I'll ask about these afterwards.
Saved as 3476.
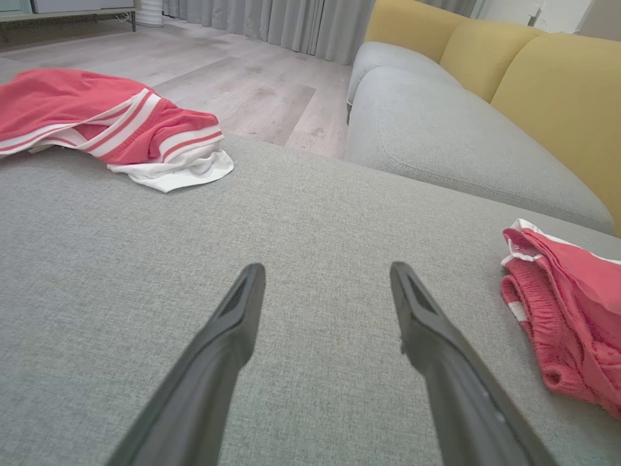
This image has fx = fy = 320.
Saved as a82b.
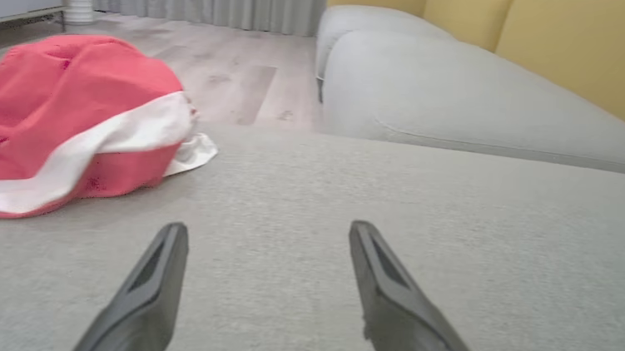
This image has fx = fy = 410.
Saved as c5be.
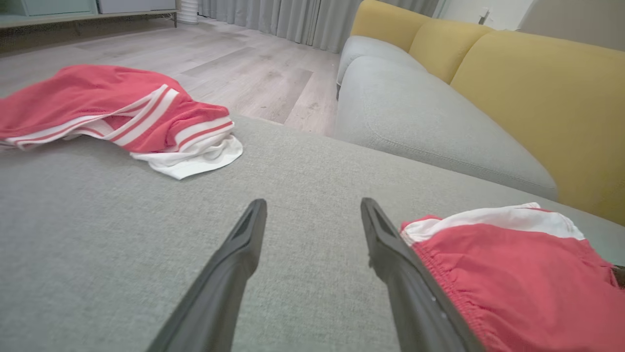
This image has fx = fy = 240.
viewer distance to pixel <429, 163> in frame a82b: 429 mm
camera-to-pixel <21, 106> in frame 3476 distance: 306 mm
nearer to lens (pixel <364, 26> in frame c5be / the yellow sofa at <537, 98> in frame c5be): The yellow sofa at <537, 98> in frame c5be
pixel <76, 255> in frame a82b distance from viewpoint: 233 mm
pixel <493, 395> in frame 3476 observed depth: 59 mm
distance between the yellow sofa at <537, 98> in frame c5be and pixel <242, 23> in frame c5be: 3592 mm
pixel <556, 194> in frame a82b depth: 395 mm
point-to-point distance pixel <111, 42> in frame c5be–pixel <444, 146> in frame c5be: 2239 mm
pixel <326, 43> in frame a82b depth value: 1863 mm
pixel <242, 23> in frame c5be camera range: 3236 mm
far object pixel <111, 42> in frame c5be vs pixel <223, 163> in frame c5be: Pixel <111, 42> in frame c5be
